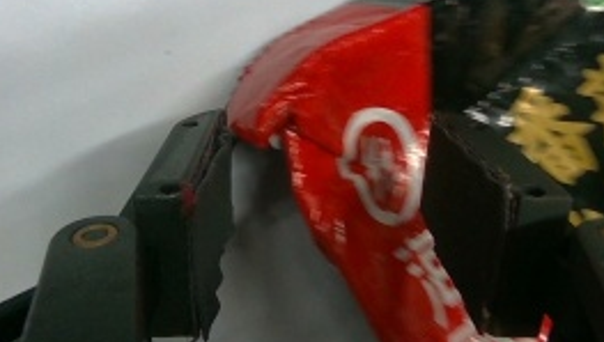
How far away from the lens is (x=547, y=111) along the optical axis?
0.424 ft

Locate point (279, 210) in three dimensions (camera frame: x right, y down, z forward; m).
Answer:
(-0.006, 0.009, 0.123)

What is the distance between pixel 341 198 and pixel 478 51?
0.05 m

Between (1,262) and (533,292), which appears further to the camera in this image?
(1,262)

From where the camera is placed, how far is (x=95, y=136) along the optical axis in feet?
0.38

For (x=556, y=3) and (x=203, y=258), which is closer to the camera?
(x=203, y=258)

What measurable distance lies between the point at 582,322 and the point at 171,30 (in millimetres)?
109

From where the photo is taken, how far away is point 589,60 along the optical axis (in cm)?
13.4

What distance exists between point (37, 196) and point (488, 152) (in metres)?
0.10

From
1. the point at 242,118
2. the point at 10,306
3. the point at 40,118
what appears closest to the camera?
the point at 10,306

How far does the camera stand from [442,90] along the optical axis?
117 mm

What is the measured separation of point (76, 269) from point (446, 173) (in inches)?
2.35

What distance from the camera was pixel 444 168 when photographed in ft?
0.29

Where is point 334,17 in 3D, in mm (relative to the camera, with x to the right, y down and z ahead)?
(7, -32, 102)

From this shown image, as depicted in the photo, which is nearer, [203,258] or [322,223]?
[203,258]

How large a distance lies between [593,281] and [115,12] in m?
0.12

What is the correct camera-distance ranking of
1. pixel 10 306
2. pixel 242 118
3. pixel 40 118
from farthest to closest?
pixel 40 118
pixel 242 118
pixel 10 306

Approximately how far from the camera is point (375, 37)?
103mm

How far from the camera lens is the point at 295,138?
3.53 inches

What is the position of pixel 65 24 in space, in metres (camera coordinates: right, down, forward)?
(-0.060, -0.037, 0.121)

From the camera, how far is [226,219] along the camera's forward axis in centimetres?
9.0

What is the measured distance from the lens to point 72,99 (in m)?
0.12
